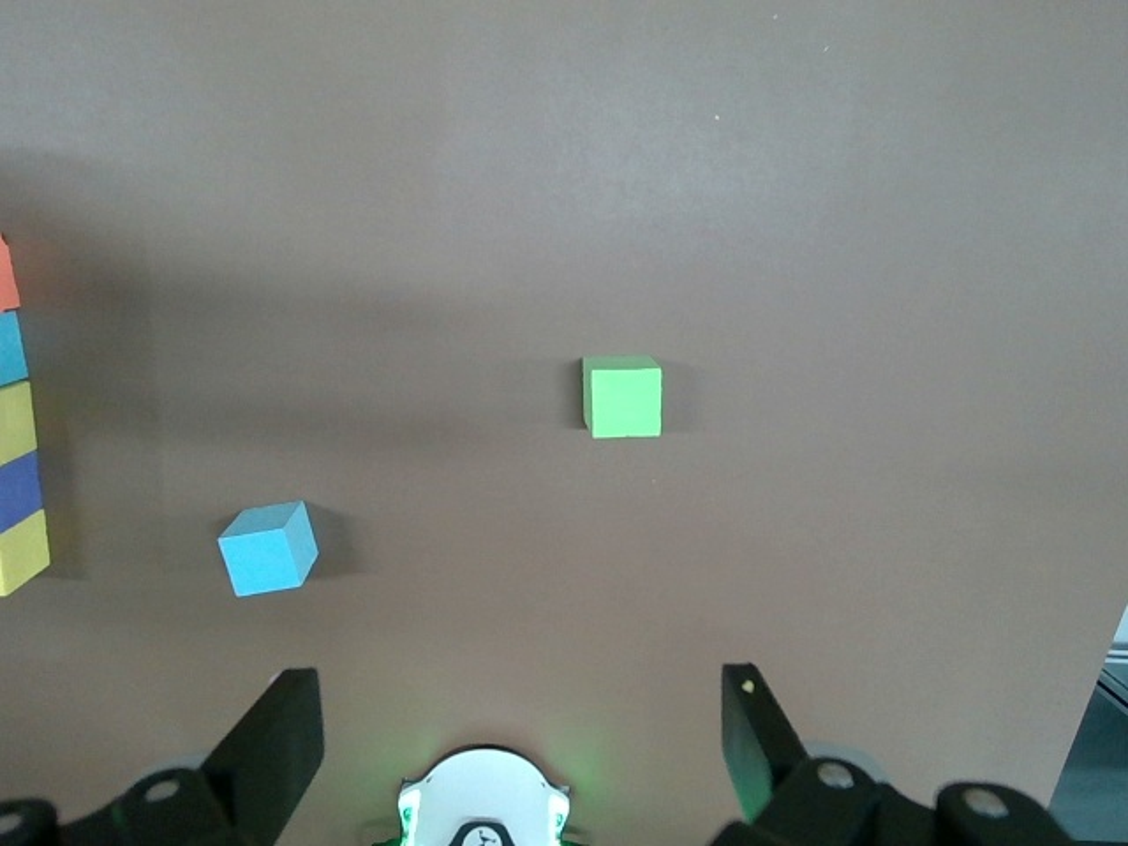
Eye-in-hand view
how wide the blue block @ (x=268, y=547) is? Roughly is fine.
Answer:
About 8 centimeters.
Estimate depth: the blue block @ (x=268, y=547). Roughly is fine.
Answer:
The blue block @ (x=268, y=547) sits about 59 centimeters away.
